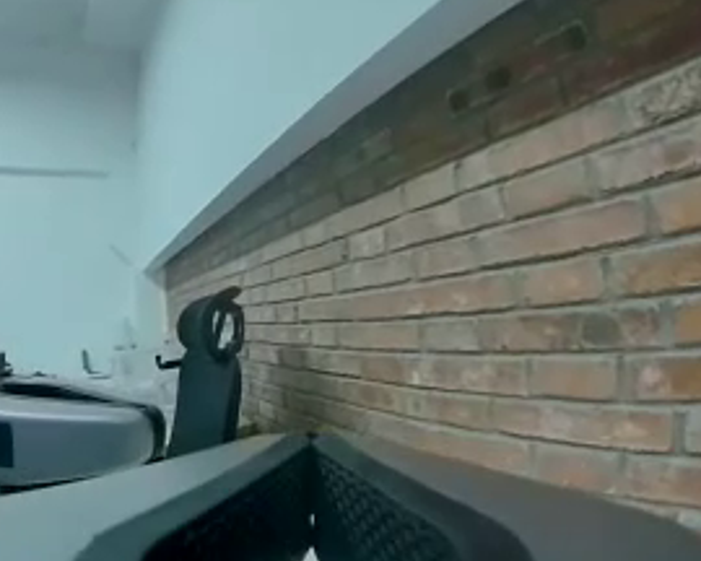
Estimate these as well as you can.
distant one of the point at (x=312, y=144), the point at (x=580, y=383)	The point at (x=312, y=144)
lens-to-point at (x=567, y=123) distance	0.430 meters
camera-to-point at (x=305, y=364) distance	0.953 meters
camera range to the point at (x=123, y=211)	2.332 meters
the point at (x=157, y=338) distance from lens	2.297 meters
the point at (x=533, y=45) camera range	0.447 meters
